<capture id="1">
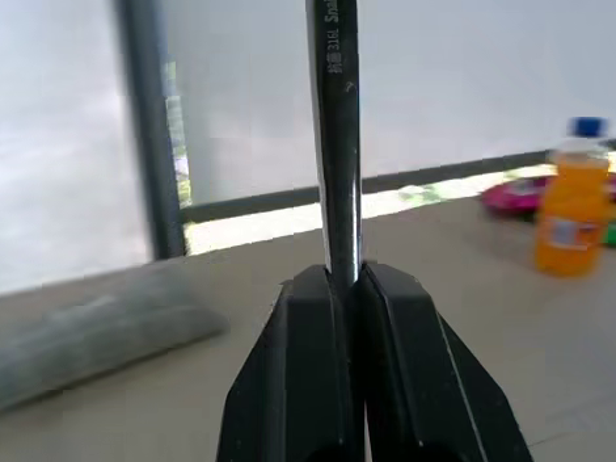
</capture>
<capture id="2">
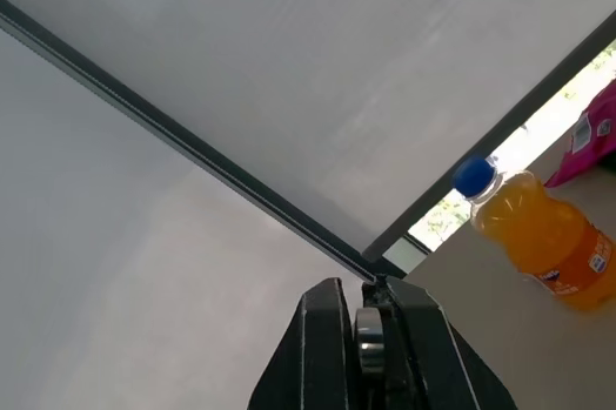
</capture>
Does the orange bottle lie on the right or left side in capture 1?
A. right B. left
A
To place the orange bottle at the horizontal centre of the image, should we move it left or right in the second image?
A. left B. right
A
